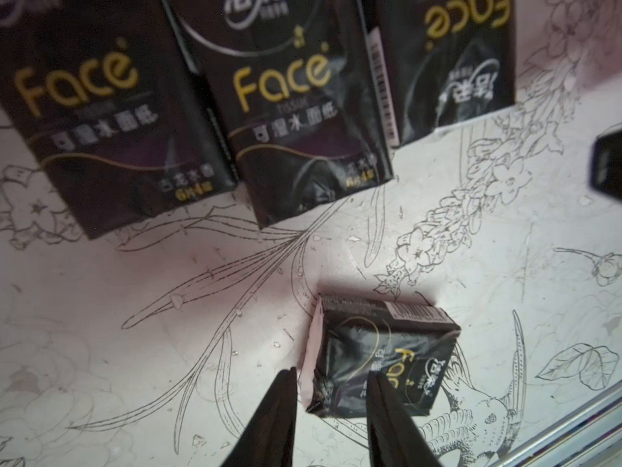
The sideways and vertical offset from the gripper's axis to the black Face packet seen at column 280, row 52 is 1cm to the left and 10cm up.
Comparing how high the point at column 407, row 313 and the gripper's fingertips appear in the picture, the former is higher.
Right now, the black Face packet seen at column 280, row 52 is 10cm from the gripper tips.
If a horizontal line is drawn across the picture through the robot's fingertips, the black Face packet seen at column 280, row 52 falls above it.
